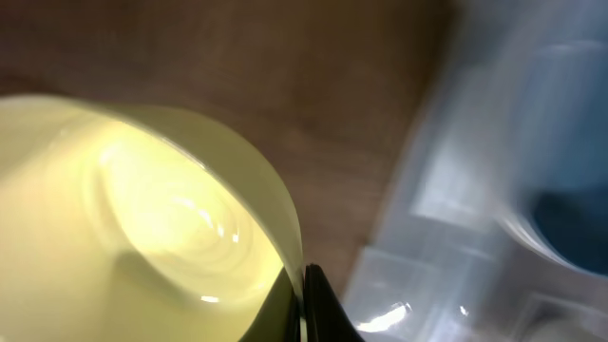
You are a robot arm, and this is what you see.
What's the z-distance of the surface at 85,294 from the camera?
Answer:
12.5 cm
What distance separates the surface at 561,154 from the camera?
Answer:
23.5 cm
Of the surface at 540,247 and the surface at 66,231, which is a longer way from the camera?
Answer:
The surface at 540,247
